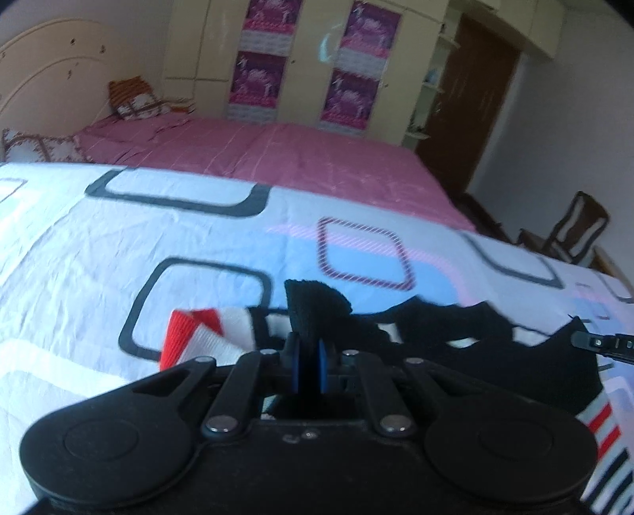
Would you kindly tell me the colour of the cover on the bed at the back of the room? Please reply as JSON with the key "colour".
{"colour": "pink"}
Can you measure the patterned white sheet at <119, 246> to the pink cover at <297, 159>? Round it.
1.0 meters
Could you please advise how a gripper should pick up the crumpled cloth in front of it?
Pinch a raised fold gently.
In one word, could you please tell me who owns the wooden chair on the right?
Unknown
Could you estimate how far the pink cover at <297, 159> is from the camera? Round it.
1.2 meters
How far off is the surface at <169, 102> from whoever took this picture? Round it.
1.8 meters
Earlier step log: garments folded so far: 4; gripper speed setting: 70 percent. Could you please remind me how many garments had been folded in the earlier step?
4 garments
